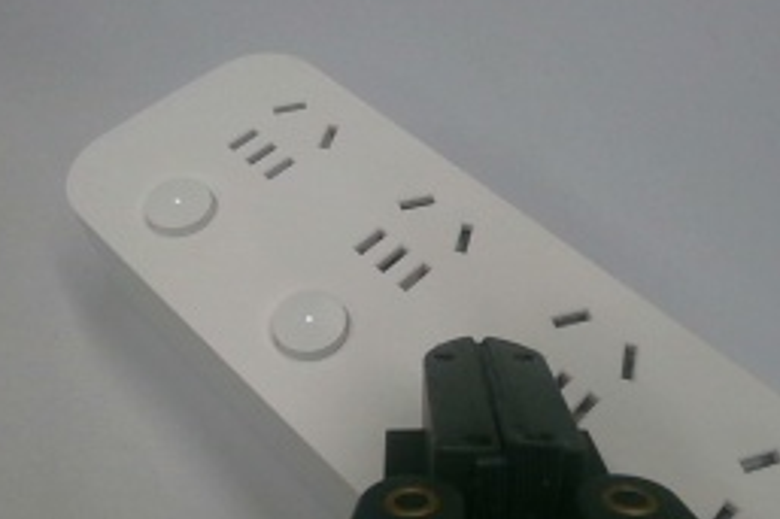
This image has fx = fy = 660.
For the round button at pixel (311, 317), is its width over 30 mm? nope
What depth would a depth sensor at the camera report for the white power strip at pixel (320, 253) in mm? Leave out the unit. 136
Measure the white power strip at pixel (320, 253) to the round button at pixel (311, 317), straight line. Use mm. Leave out the unit. 17
